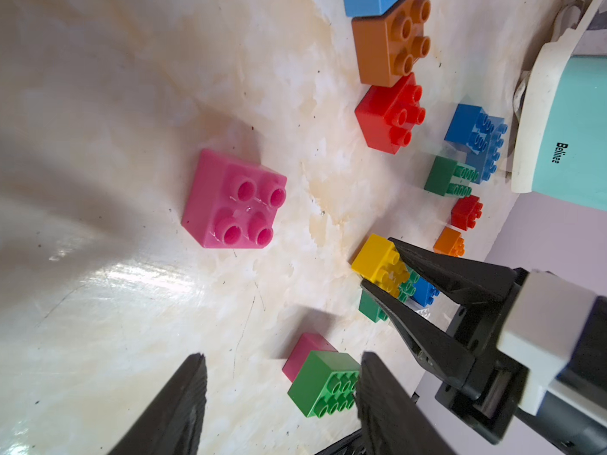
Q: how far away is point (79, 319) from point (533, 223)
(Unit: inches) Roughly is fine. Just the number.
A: 35
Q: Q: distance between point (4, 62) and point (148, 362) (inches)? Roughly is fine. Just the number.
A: 5
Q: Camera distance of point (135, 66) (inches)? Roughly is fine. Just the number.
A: 3
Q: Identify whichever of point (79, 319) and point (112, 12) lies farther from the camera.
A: point (79, 319)
